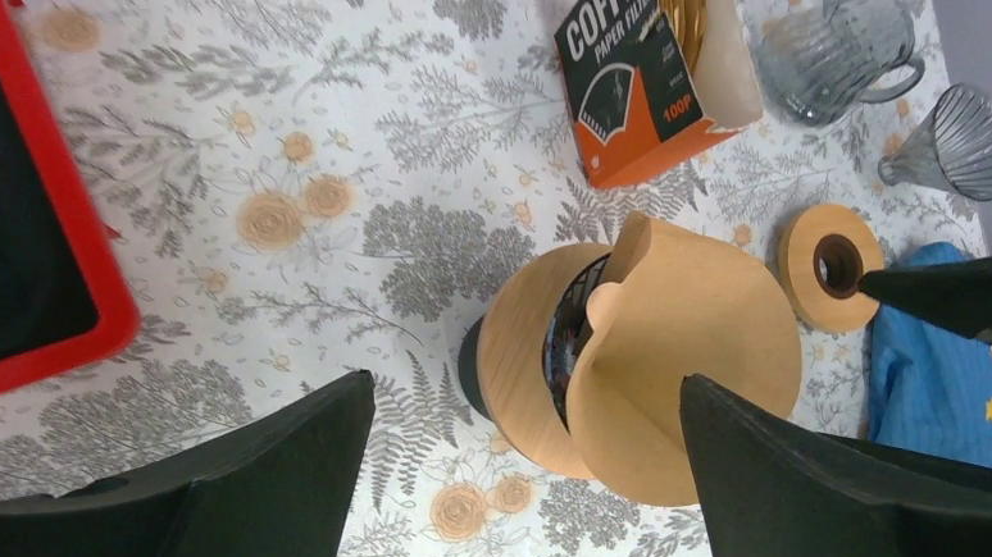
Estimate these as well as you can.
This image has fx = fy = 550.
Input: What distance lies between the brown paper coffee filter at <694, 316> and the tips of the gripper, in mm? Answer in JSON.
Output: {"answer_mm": 119}
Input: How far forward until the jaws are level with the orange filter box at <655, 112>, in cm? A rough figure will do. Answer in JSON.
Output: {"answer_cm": 25}
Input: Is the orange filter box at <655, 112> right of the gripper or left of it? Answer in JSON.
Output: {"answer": "right"}
